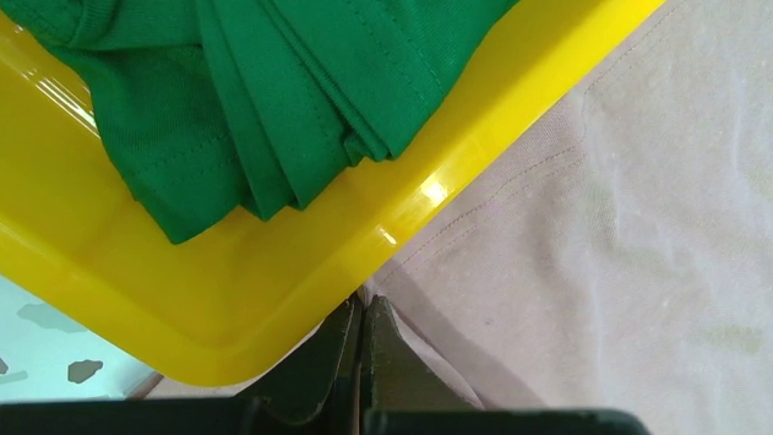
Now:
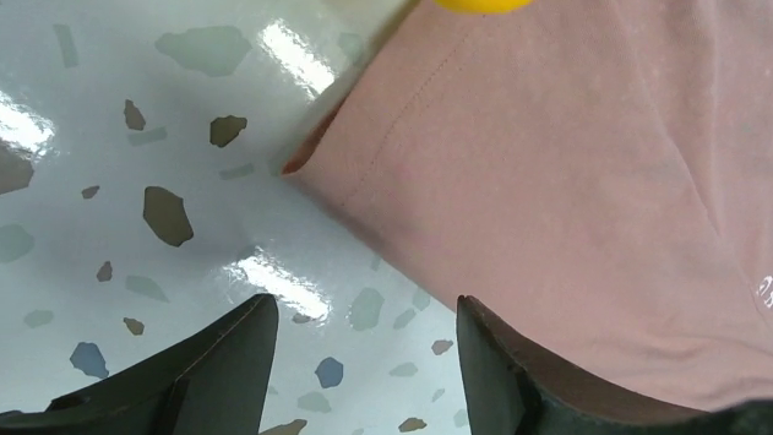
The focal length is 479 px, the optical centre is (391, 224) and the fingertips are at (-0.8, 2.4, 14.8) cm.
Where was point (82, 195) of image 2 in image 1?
out of view
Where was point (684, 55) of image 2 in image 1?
[558, 296]
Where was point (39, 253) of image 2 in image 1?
out of view
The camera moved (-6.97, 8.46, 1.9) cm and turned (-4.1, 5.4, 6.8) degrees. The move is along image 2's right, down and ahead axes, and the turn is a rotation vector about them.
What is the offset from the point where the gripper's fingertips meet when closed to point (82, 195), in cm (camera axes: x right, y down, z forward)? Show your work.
In image 1: out of view, so can't triangulate
Depth: about 13.8 cm
Right of the camera = (x - centre x) * depth / focal length = (82 - 391) * 13.8 / 479 = -8.9 cm
Down from the camera = (y - centre y) * depth / focal length = (195 - 224) * 13.8 / 479 = -0.8 cm
From the fingertips = (right, down, depth) - fingertips = (-8.9, -0.8, 13.8) - (-0.8, 2.4, 14.8) = (-8.1, -3.2, -1.0) cm
Between the fingers? no
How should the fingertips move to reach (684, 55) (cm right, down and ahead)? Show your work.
In image 1: (558, 296)
Lens distortion: small
Corrected for the turn = (558, 296) rotated by (4.1, -5.4, -6.8) degrees = (513, 243)
Shift in y = 243 - 55 = 188 px
Pixels from centre = 243 - 224 = 19 px
Depth = (focal length * move down - pixels from centre * move ahead) / shift = (479 * 8.46 - 19 * 1.9) / 188 = (4052.34 - 36.1) / 188 = 4016.24 / 188 = 21.4 cm
Right of the camera: about 13.3 cm
Down from the camera: about -7.6 cm
From the fingertips = (right, down, depth) - fingertips = (13.3, -7.6, 21.4) - (-0.8, 2.4, 14.8) = (14.1, -10.0, 6.6) cm
Between the fingers? no
